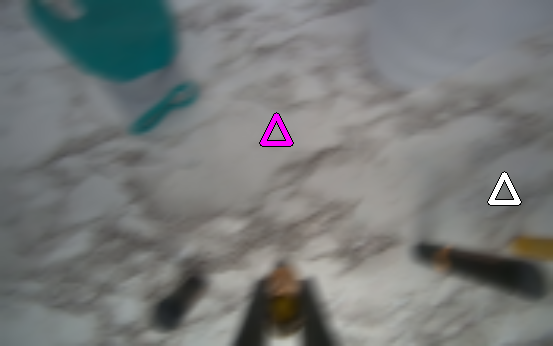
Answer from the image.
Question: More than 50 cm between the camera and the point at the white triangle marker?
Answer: no

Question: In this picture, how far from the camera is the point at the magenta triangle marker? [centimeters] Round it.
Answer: about 20 cm

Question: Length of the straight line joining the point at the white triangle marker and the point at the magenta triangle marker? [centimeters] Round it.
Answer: about 24 cm

